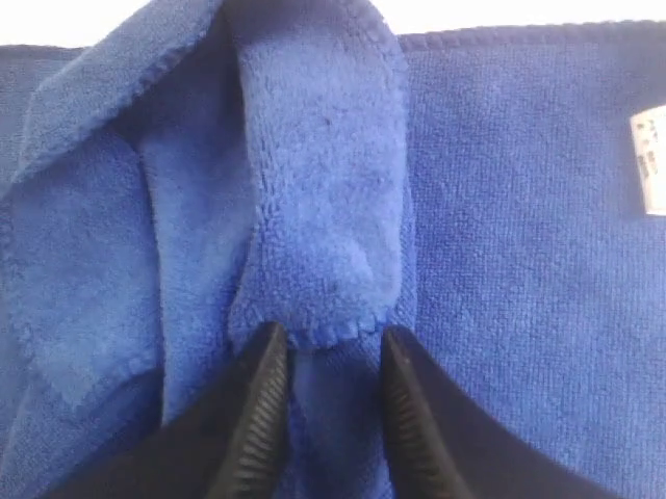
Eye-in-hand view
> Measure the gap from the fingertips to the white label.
around 3.8 inches
